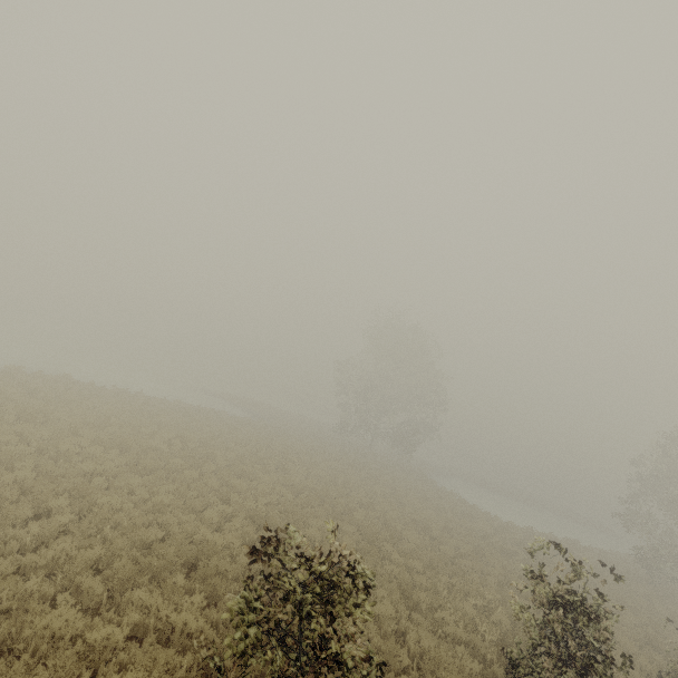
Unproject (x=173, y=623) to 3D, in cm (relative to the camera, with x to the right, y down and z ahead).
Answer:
(-320, 554, 697)

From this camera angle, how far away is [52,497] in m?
9.78

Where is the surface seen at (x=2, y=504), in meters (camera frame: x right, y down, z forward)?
(-8.42, 4.18, 9.10)

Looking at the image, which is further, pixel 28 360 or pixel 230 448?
pixel 28 360

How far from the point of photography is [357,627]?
6142 millimetres

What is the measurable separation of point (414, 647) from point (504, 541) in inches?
717

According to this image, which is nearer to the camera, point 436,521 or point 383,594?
point 383,594

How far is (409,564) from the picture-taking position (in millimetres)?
13998

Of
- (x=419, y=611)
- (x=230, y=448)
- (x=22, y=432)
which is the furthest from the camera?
(x=230, y=448)

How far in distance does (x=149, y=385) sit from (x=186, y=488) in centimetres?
2952

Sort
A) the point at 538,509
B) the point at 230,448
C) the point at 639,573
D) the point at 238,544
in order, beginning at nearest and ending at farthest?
the point at 238,544, the point at 230,448, the point at 639,573, the point at 538,509

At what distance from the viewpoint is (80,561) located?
7.62 meters

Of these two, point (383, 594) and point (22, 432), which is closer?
point (383, 594)

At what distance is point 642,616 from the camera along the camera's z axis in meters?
18.4

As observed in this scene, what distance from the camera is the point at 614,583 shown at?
2322 centimetres

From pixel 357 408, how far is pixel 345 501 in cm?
2128
